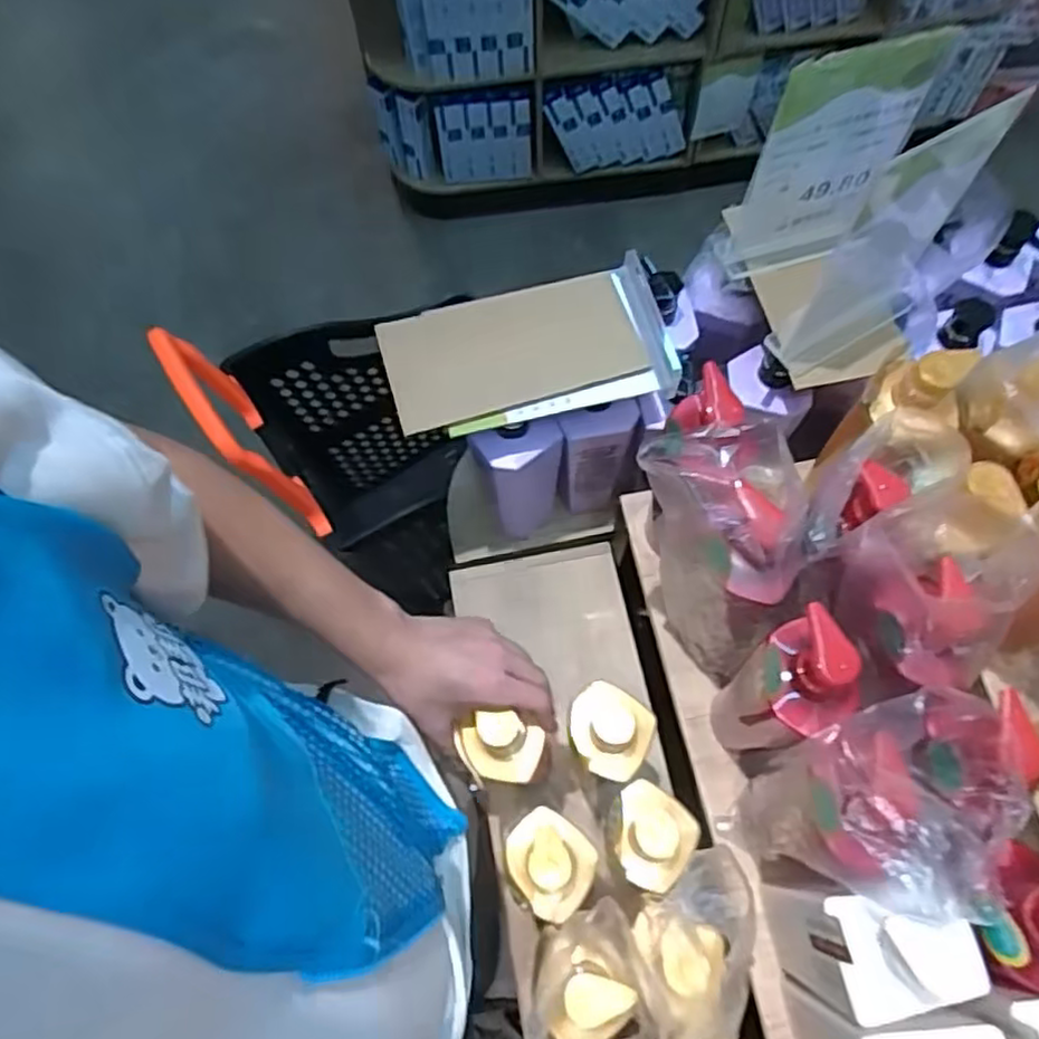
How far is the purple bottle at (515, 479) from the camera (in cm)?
82.1
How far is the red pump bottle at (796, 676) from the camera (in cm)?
58.3
